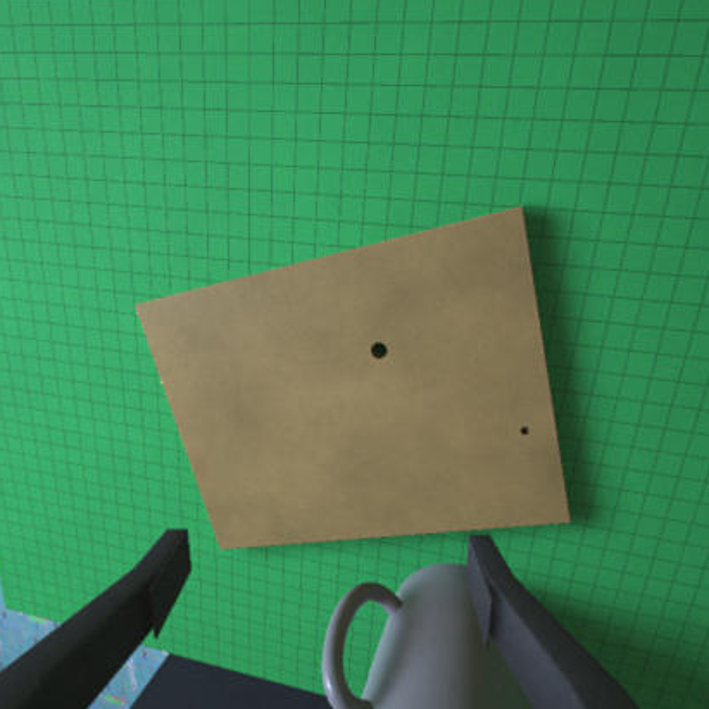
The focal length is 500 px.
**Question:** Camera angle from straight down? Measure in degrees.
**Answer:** 20

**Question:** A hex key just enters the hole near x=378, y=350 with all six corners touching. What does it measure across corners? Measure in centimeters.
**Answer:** 0.9

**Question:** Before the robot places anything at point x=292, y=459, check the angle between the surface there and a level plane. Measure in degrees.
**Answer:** 0

